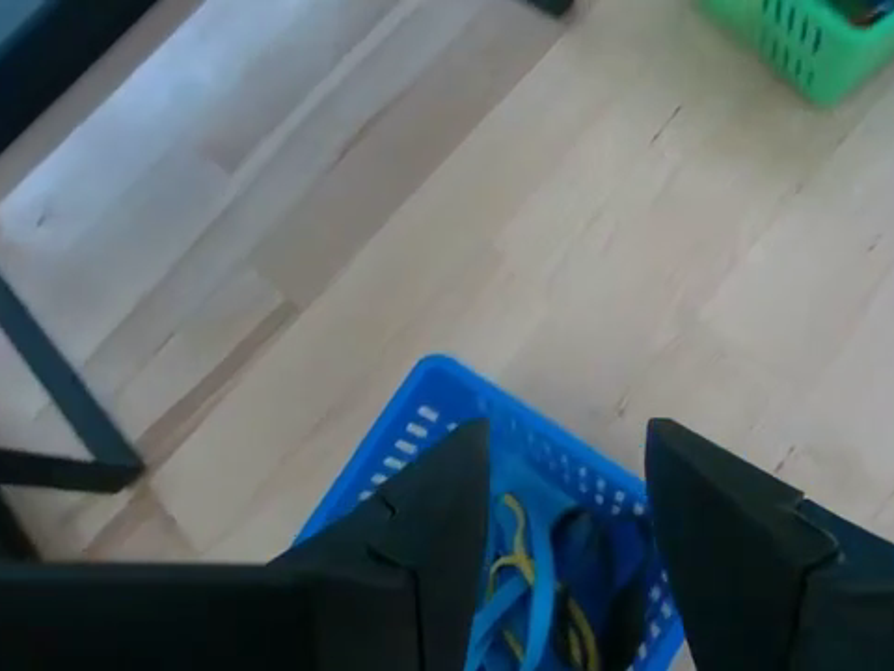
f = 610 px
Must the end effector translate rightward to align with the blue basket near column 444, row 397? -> No
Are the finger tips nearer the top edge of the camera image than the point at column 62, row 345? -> No
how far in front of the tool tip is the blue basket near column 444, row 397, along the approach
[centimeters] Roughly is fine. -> ~10 cm
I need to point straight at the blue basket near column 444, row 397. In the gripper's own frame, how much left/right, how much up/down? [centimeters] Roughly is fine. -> Left: 3 cm and down: 4 cm
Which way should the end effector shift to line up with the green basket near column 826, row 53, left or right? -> Right
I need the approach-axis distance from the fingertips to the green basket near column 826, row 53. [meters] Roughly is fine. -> ~0.15 m
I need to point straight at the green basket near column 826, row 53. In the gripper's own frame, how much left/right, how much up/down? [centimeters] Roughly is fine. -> Right: 11 cm and up: 8 cm
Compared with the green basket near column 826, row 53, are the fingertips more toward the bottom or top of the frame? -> Bottom
